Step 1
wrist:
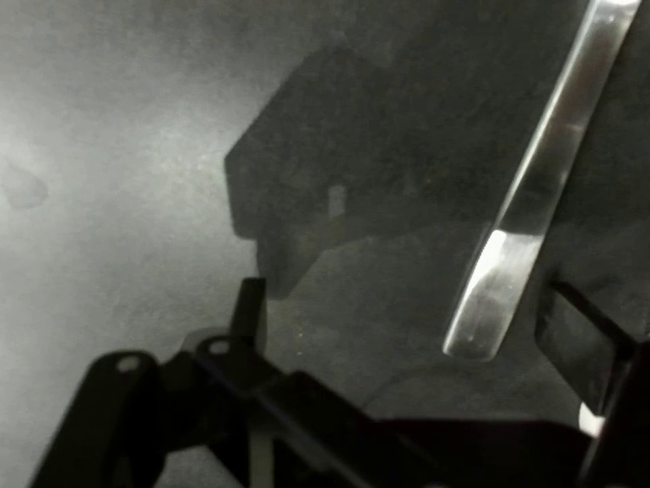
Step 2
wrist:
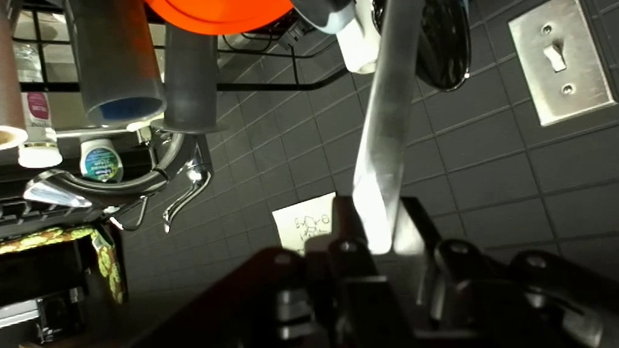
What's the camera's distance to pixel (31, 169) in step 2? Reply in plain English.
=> Along the camera's viewing axis, pixel (31, 169) in step 2 is 102.0cm out.
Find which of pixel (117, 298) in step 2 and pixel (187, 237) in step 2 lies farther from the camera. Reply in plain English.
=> Of pixel (117, 298) in step 2 and pixel (187, 237) in step 2, the one farther from the camera is pixel (117, 298) in step 2.
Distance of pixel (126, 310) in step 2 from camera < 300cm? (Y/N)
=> Y
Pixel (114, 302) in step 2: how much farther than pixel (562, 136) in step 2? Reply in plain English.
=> The depth offset of pixel (114, 302) in step 2 relative to pixel (562, 136) in step 2 is 131.4cm.
